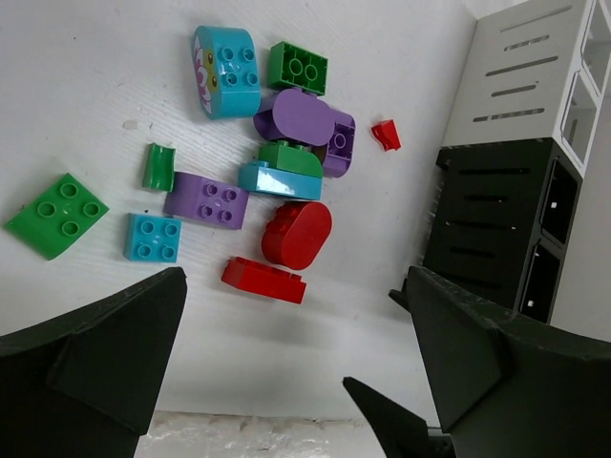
[request] With the camera's leftward direction counted as positive, is the sideways correction the gripper needs to line up with the green brick at <53, 221> positive or negative?
[reply] positive
[request] If this photo were printed on thin paper and held up to a light, would the green brick at <53, 221> look to the right or left of the red lego at <249, 276> when seen from the back?
[reply] right
